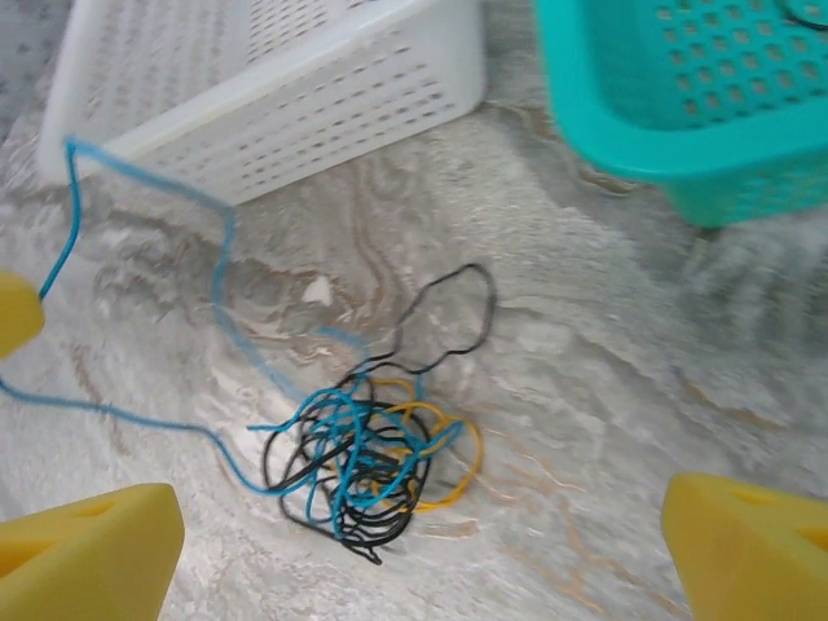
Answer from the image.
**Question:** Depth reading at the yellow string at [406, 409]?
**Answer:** 9.3 inches.

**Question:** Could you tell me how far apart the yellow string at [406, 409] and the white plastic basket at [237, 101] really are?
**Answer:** 6.0 inches.

